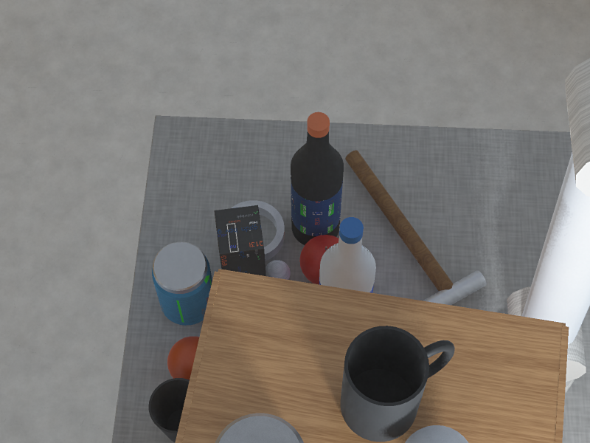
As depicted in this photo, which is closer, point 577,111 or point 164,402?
point 577,111

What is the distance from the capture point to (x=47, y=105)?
9.331ft

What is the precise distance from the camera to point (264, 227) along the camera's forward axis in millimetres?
1688

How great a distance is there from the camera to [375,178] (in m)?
1.702

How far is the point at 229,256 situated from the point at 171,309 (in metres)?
0.156

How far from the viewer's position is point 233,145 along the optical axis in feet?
5.772

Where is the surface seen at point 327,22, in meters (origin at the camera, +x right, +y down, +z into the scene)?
(0.091, -0.552, 2.969)

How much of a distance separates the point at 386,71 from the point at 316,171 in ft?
4.786

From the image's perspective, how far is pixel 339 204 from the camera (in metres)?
1.593

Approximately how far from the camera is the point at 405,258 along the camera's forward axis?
1.662m

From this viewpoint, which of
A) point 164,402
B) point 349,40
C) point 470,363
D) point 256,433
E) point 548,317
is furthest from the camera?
point 349,40

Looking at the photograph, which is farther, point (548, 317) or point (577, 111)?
point (548, 317)

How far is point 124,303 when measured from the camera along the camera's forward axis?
2575 mm

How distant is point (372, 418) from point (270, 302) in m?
0.179

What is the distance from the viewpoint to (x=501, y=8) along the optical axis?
9.806 ft

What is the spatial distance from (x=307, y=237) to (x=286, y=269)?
0.213 ft

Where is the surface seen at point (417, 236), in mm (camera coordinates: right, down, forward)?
(189, 23, 1653)
